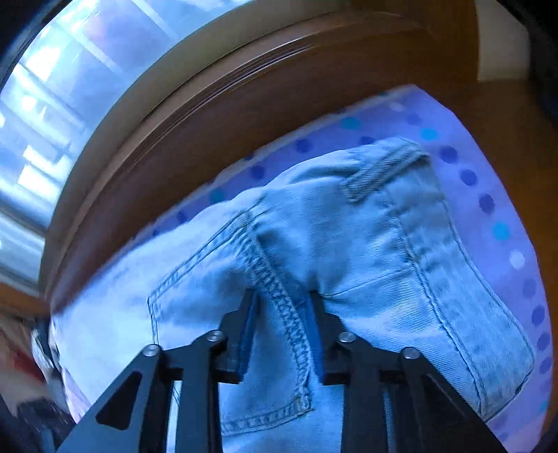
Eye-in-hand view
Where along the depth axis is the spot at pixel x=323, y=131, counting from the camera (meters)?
It's 0.211 meters away.

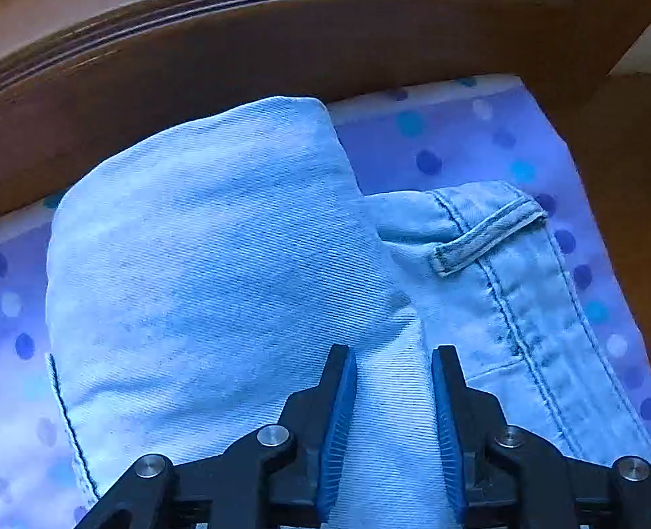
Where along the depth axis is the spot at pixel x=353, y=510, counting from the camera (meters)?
It's 0.103 meters away.

